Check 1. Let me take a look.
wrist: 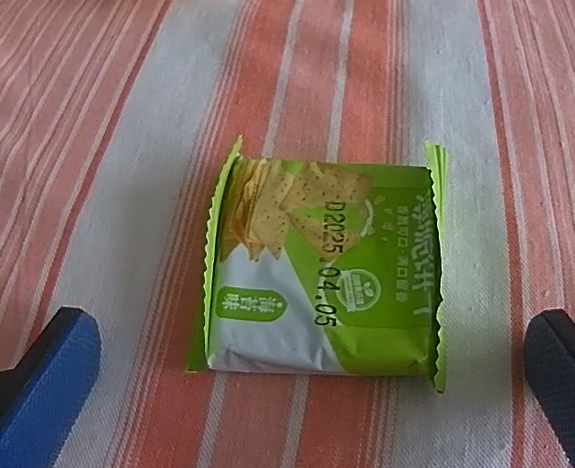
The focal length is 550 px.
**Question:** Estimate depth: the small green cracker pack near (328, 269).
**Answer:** Around 11.8 cm.

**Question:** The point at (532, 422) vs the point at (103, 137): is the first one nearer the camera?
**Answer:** Yes.

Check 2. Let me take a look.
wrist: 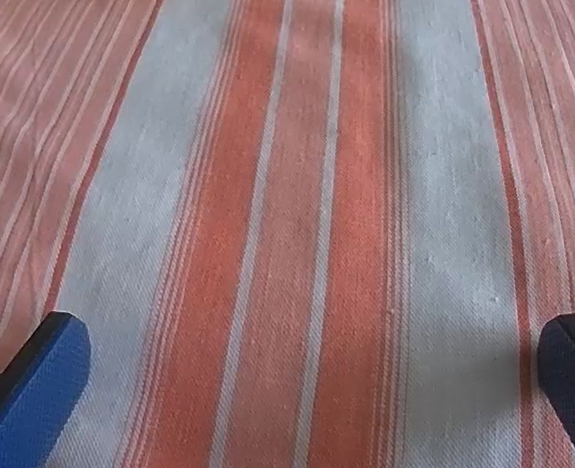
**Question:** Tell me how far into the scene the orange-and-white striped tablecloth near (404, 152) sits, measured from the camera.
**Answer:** Around 14.6 cm.

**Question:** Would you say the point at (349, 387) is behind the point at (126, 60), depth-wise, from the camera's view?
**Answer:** No.

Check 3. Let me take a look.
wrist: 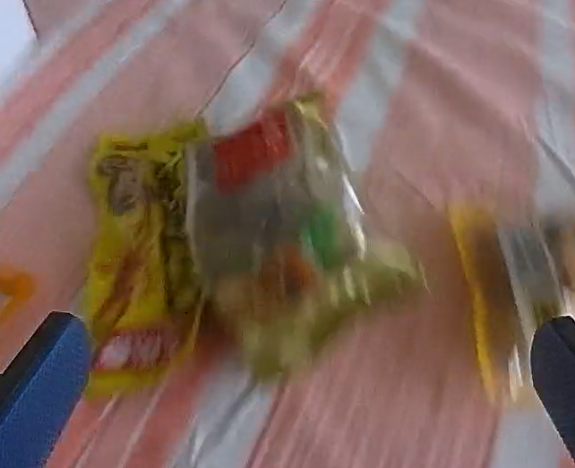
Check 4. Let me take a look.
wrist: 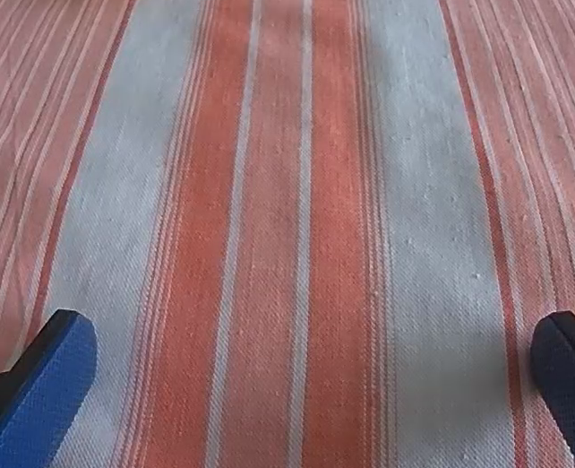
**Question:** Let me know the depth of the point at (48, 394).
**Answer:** Around 9.4 cm.

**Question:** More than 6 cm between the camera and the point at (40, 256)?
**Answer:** Yes.

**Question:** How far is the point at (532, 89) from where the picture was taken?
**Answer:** Around 15.7 cm.

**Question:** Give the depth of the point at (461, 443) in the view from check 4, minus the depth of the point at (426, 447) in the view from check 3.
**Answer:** -6.5 cm.

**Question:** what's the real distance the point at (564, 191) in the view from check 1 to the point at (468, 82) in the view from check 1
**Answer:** Around 4.6 cm.

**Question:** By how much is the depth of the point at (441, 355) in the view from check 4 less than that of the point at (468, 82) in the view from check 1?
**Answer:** 4.1 cm.

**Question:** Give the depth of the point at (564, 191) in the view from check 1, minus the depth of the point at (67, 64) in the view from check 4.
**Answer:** -3.1 cm.

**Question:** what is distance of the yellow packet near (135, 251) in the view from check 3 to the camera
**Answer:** Around 22.2 cm.

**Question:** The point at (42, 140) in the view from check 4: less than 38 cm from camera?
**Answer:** Yes.

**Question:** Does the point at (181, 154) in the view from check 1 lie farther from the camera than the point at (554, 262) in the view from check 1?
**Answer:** Yes.

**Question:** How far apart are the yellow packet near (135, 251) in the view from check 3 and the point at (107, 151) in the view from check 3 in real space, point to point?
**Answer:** Around 7.6 cm.

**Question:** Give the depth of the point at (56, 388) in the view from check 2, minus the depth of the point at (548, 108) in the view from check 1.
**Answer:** -5.5 cm.

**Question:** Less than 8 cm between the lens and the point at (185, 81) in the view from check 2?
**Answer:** No.

